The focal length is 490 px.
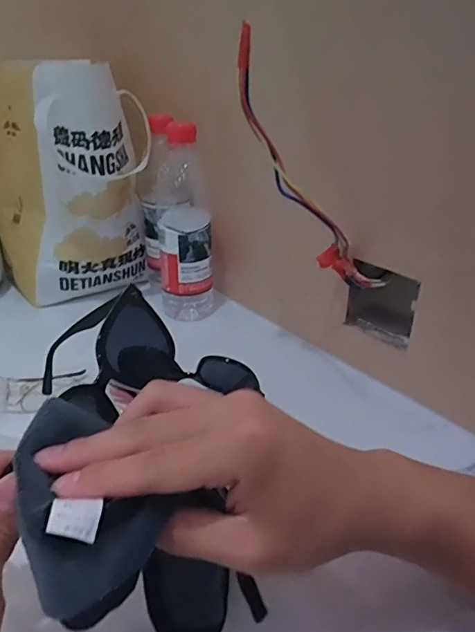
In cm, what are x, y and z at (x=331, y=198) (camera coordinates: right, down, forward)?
(8.2, -10.3, 43.0)

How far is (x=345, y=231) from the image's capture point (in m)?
0.443

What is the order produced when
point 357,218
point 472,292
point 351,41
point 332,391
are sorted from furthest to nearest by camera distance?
point 332,391 → point 357,218 → point 472,292 → point 351,41

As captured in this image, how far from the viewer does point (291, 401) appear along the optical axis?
52.7 centimetres

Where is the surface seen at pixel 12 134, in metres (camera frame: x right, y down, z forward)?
(-0.268, -0.216, 0.583)

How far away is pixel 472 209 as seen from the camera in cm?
31.4

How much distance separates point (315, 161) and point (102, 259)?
0.319 metres

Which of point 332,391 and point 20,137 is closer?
point 332,391

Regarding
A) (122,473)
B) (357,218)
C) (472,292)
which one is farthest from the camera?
(357,218)

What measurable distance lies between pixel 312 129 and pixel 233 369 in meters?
0.216

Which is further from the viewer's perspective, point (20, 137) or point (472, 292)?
point (20, 137)

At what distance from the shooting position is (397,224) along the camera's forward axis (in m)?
0.390

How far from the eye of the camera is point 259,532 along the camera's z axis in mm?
218

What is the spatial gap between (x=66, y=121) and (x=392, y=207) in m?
0.365

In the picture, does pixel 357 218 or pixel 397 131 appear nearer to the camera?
pixel 397 131

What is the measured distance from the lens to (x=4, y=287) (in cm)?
67.9

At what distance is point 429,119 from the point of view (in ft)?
0.946

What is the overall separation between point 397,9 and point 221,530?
0.291 m

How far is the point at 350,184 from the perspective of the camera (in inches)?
15.77

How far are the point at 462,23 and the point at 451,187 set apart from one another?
11.0 centimetres

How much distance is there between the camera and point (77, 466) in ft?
0.742

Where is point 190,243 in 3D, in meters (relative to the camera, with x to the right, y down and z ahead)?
(-0.053, -0.082, 0.558)

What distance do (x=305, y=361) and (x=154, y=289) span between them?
0.830 feet
